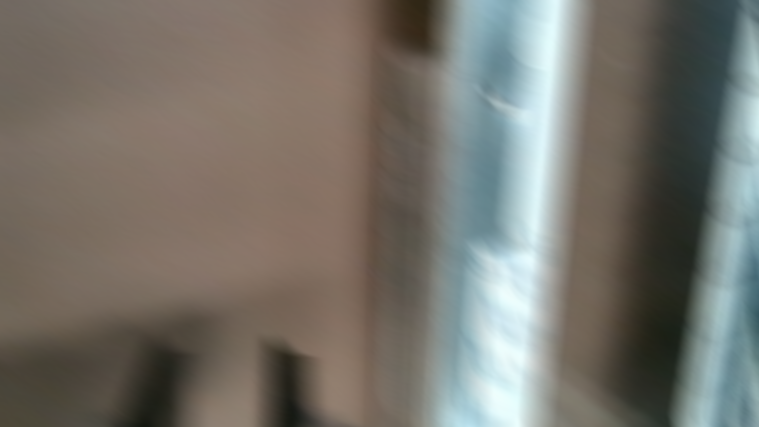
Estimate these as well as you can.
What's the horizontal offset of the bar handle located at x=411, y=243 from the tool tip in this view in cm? Something like 5 centimetres to the right.
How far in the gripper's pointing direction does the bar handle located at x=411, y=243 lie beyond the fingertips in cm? About 5 centimetres.
